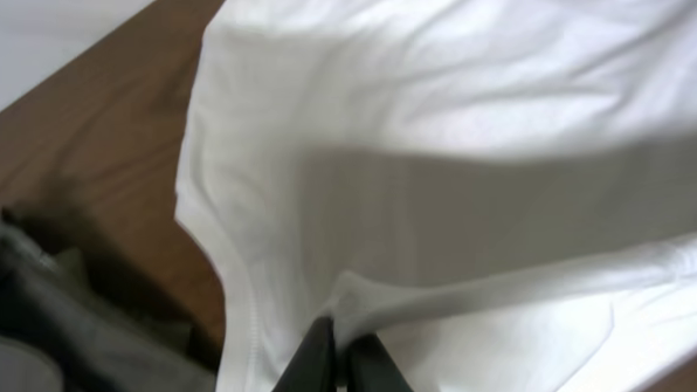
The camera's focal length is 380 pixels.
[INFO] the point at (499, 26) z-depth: 266 mm
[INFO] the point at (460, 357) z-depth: 203 mm
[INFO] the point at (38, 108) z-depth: 330 mm
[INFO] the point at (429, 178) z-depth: 245 mm
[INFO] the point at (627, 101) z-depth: 236 mm
